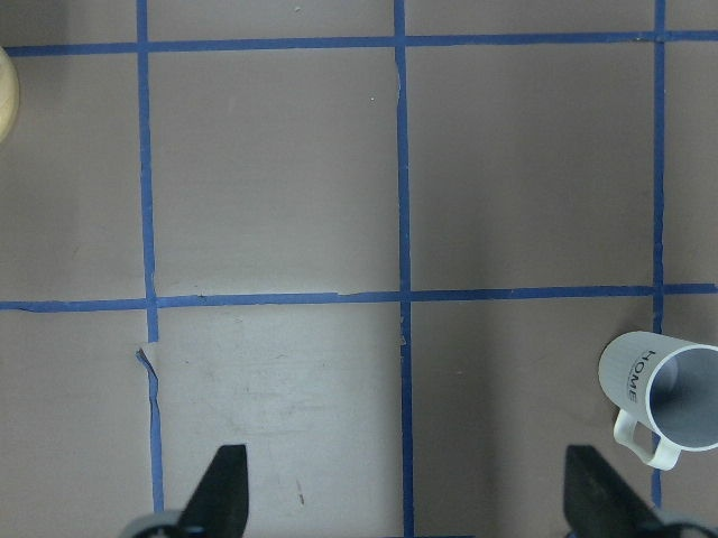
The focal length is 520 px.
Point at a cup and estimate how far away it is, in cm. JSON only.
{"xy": [681, 400], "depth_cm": 46.6}
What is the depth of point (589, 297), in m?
0.492
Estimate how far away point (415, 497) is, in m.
0.499
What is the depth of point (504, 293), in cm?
49.1
